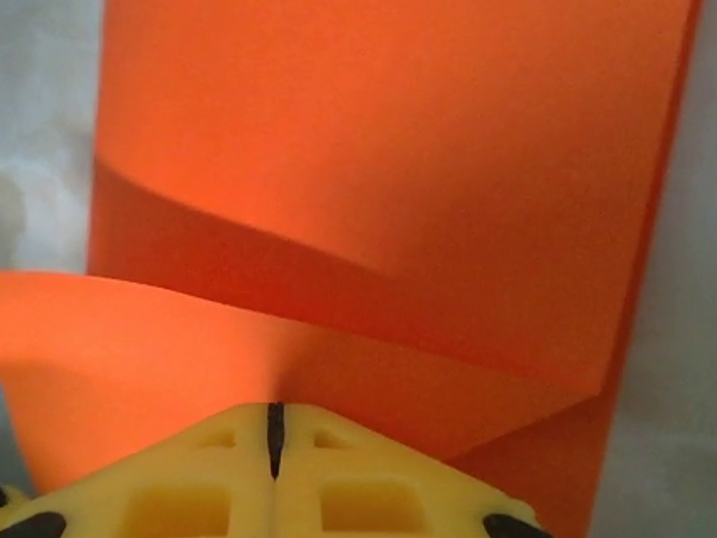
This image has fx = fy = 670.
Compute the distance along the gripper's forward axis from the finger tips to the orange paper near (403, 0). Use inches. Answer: 0.9 in.
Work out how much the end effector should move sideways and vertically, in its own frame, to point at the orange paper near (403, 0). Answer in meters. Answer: 0.017 m right; 0.056 m up.
